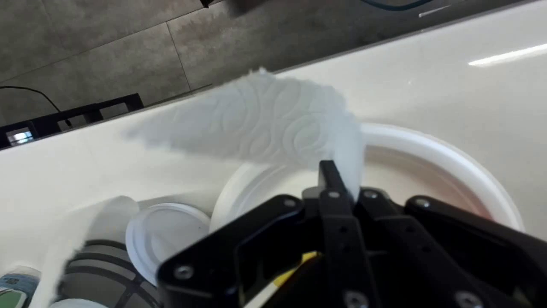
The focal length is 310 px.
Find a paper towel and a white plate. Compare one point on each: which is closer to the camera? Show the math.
Paper towel: at (270, 120), depth ~ 22.4 cm
White plate: at (168, 226), depth ~ 28.2 cm
Comparison: 22.4 < 28.2
Closer: paper towel
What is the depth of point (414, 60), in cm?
19.5
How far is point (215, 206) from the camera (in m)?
0.244
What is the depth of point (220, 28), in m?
1.113
